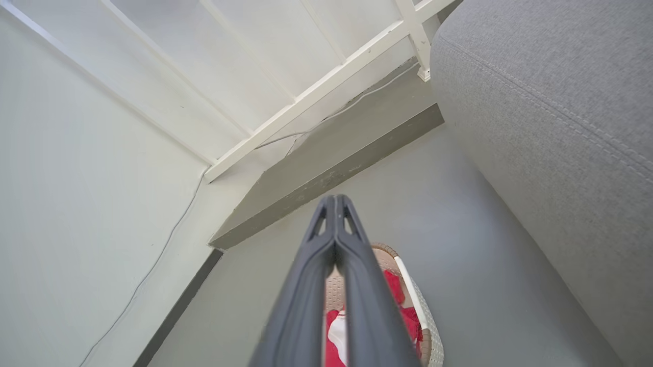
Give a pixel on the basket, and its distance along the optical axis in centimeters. column 426, row 326, 32 centimetres
